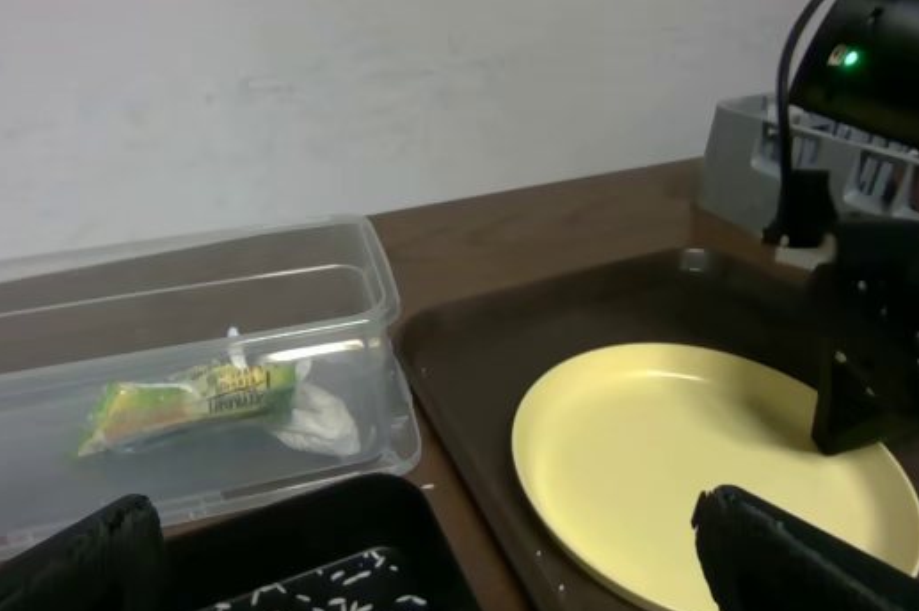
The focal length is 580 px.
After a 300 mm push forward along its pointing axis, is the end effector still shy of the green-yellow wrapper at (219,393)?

No

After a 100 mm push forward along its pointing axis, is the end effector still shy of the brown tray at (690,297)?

Yes

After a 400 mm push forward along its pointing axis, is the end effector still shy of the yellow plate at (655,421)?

No

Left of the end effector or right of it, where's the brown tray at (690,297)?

Right

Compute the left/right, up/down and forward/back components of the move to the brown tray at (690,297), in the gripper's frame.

205 mm to the right, then 110 mm down, then 335 mm forward

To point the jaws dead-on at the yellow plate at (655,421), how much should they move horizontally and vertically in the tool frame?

133 mm to the right, then 128 mm down

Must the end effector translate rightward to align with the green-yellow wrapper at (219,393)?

No

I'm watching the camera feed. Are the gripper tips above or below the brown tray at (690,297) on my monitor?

Below

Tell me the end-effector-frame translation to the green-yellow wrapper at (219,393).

115 mm to the left, then 110 mm down, then 202 mm forward

